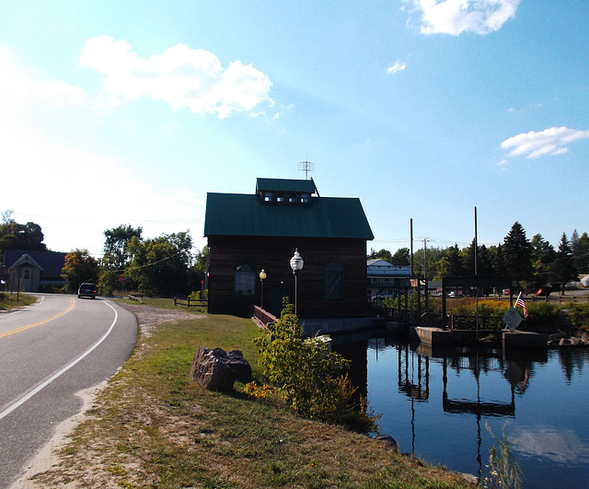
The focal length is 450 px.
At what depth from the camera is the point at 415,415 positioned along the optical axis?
524 inches

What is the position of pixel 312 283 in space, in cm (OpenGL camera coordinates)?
(138, -297, -3444)

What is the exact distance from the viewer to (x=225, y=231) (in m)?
33.9

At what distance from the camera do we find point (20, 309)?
1249 inches

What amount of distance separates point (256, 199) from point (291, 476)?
33.2m

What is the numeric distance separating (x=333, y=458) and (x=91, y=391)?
4.85 metres

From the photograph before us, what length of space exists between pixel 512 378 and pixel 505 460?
14694 mm

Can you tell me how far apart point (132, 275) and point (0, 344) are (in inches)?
2435

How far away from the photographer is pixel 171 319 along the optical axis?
26328 millimetres

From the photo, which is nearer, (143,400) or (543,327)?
(143,400)

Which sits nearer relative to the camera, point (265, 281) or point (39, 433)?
point (39, 433)

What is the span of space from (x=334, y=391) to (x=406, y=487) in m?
4.00

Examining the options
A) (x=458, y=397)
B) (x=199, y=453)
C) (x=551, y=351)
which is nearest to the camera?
(x=199, y=453)

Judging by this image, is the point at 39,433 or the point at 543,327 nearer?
the point at 39,433

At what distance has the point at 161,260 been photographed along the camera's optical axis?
70.8 metres

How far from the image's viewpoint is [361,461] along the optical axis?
645cm

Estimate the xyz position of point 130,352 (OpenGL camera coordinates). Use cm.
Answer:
(-491, -322, -1340)

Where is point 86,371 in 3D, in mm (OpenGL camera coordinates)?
(-4760, -2913, -10273)

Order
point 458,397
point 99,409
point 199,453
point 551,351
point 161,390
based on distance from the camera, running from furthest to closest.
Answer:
point 551,351 > point 458,397 > point 161,390 > point 99,409 > point 199,453

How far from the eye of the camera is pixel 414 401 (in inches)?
594

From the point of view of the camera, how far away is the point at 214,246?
111ft

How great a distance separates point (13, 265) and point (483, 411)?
77.9 m

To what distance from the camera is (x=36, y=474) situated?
485cm
